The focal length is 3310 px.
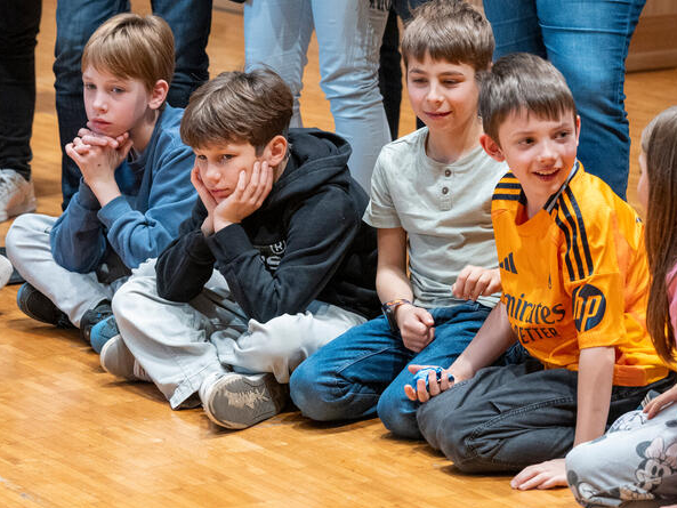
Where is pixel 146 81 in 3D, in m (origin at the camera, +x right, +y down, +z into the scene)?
(-0.40, -0.36, 6.90)

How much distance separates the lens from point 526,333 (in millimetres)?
5620

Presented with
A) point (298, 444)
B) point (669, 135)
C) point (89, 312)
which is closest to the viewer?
point (669, 135)

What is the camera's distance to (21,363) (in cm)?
672

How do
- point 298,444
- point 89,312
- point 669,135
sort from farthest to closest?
point 89,312 → point 298,444 → point 669,135

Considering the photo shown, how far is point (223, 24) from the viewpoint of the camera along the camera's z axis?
1568 centimetres

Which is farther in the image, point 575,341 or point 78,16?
point 78,16

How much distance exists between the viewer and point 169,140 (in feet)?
22.6

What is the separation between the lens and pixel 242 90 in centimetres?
616

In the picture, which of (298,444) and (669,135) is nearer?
(669,135)

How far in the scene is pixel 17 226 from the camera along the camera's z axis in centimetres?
719

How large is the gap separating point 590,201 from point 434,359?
668 mm

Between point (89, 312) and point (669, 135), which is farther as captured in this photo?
point (89, 312)

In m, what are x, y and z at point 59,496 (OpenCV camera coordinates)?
(-0.45, 0.39, 5.30)

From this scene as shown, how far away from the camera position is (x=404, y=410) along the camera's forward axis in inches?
229

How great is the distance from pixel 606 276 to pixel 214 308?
4.49 ft

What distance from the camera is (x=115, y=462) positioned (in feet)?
18.4

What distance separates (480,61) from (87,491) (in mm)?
1162

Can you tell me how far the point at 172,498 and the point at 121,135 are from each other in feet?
5.73

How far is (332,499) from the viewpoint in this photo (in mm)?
5279

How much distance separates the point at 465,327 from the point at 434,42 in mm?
535

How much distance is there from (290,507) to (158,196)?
171 centimetres

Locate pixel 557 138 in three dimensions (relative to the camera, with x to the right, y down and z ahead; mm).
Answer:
(359, -189, 5411)
